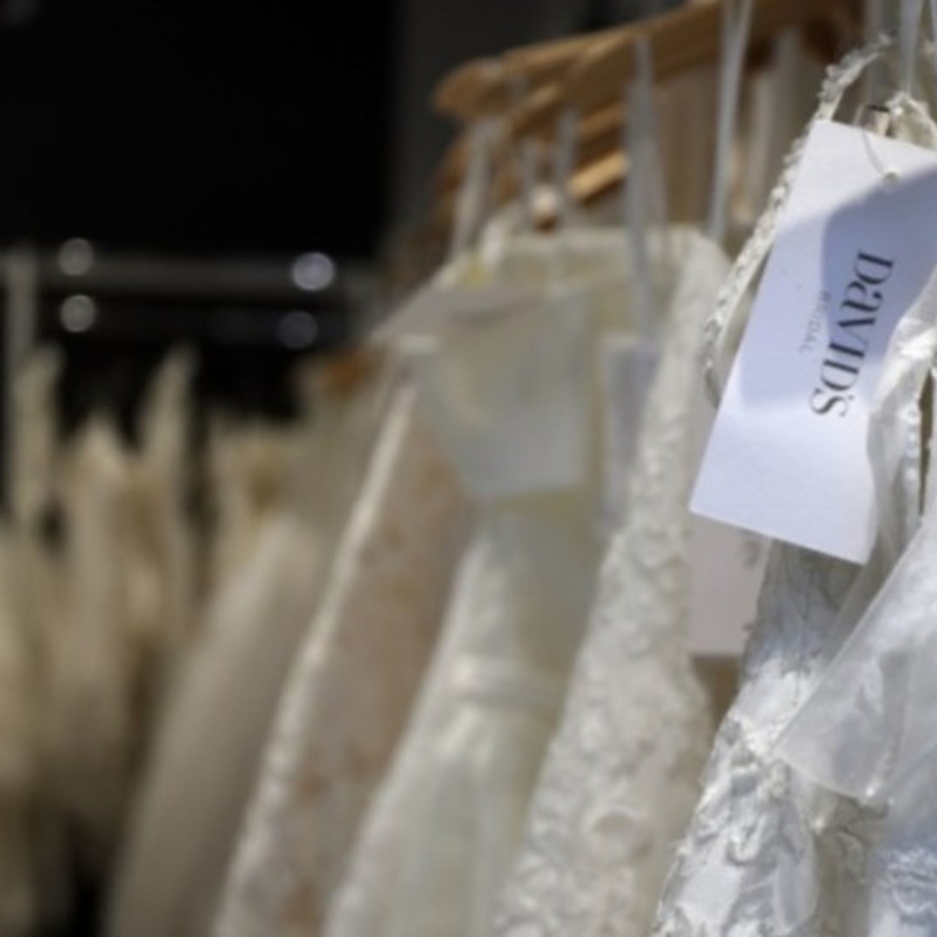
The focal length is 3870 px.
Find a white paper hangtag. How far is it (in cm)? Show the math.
Location: (828, 340)
Edge pixels: (767, 535), (883, 140)
Size in pixels = √((883 - 767)² + (535 - 140)²) = 412 px
Physical size ≈ 17.8 cm
Distance from the camera = focal length × physical size / size in pixels = 3870 × 17.8 / 412 = 167.2 cm
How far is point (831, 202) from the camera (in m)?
1.685
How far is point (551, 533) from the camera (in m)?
2.470
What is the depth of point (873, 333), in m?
1.667
